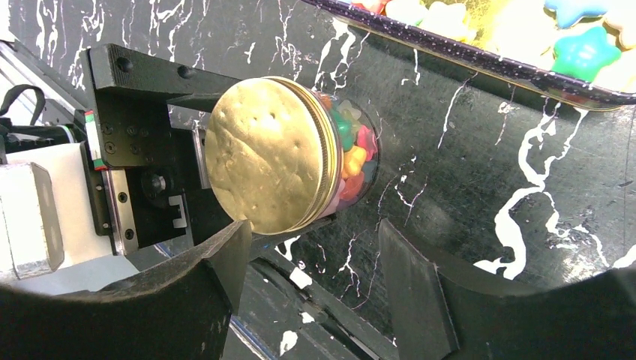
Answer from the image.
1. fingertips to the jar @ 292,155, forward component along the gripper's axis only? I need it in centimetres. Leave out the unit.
2.5
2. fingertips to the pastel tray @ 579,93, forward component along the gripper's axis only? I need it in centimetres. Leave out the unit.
1.6
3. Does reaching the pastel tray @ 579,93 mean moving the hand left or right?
right
